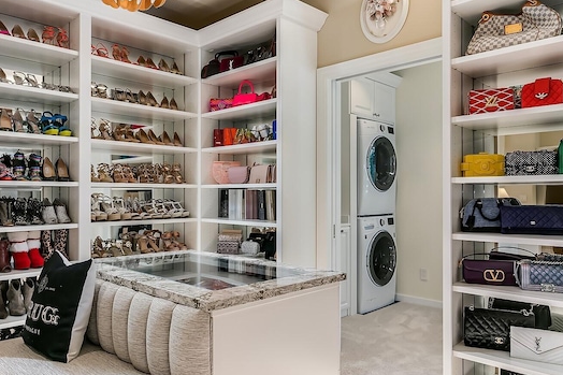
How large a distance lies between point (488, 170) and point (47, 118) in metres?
2.89

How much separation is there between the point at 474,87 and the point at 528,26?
1.44 ft

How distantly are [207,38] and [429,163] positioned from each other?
2653mm

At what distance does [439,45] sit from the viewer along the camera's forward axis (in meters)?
2.86

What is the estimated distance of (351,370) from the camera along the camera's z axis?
303 cm

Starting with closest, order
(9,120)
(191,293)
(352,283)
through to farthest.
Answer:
(191,293)
(9,120)
(352,283)

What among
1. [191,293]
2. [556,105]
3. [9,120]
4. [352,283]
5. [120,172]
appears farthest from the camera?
[352,283]

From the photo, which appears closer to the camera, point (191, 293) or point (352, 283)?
point (191, 293)

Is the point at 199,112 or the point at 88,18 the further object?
the point at 199,112

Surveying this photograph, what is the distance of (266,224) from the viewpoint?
3370 millimetres

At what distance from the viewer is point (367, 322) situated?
4.16 metres

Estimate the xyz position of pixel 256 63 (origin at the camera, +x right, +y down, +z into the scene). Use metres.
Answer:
(-0.20, -0.97, 3.47)

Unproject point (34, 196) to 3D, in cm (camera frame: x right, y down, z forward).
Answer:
(-183, 6, 317)

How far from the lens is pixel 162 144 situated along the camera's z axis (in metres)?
3.78

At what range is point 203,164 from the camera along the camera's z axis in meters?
3.94

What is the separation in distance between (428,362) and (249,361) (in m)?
2.11

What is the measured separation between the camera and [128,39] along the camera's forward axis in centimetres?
362

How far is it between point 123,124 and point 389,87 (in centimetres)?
287

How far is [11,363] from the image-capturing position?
5.57 ft

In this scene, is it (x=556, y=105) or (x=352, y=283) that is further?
(x=352, y=283)

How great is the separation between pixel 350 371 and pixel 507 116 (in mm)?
1886

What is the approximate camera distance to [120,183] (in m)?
3.48

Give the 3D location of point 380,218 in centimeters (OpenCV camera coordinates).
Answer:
(105, 33, 475)
